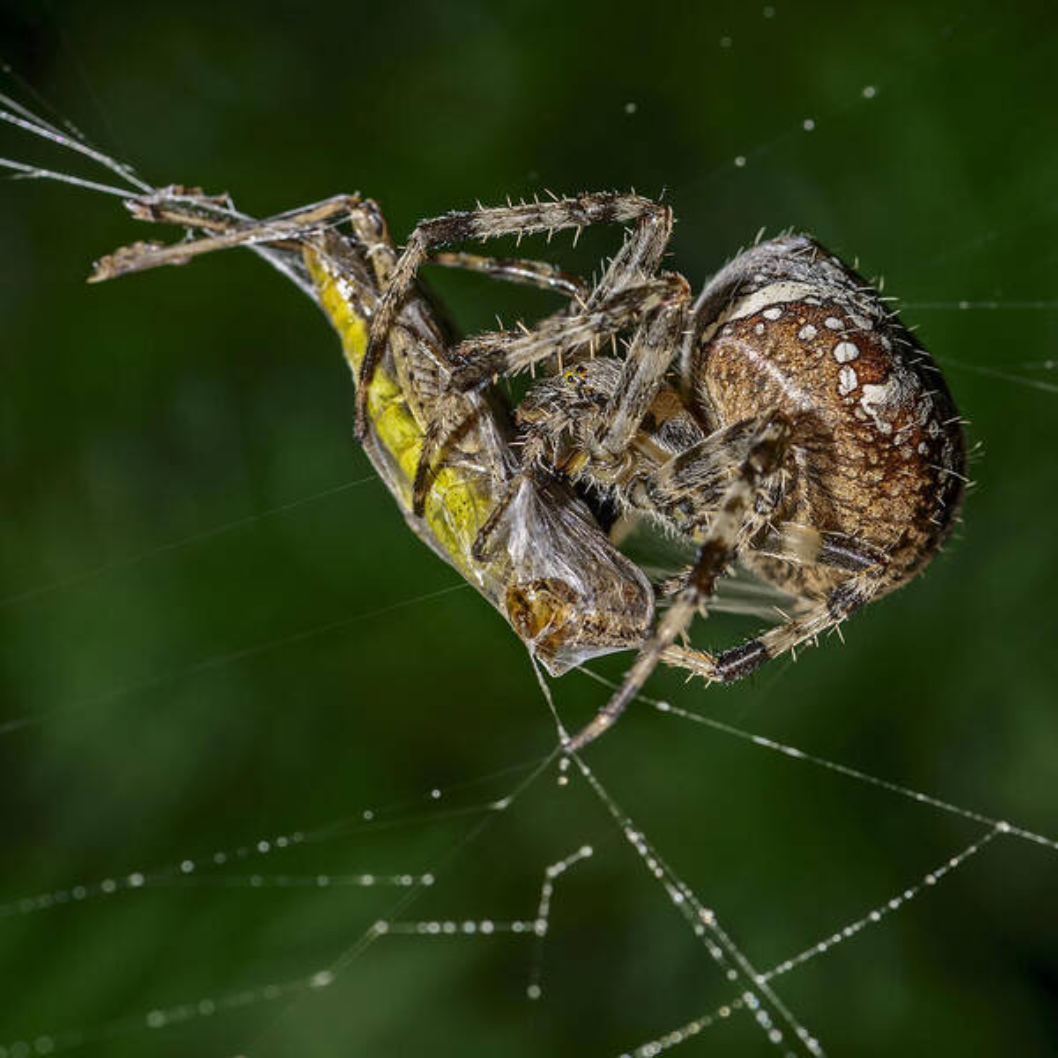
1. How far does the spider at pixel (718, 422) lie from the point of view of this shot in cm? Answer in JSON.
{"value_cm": 6.5}
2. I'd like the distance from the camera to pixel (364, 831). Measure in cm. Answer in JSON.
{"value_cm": 8.2}
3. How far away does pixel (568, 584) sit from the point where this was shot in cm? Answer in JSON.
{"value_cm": 5.9}
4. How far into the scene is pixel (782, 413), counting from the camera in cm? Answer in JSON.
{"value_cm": 6.2}
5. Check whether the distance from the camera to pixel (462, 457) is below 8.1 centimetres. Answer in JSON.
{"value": true}
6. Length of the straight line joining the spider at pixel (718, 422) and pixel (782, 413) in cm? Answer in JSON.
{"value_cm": 0.4}
